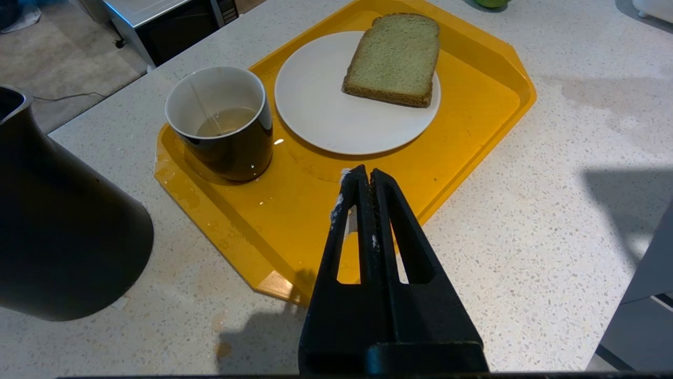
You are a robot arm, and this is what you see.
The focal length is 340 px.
Range to the black kettle near (x=52, y=227)? Answer in millimeters. Number only. 239
What's the depth of the surface at (x=229, y=278) in this frame? Answer in millimeters. Number only. 326
Distance of the surface at (x=139, y=260) from the lens? Answer in millimeters. Number only. 324
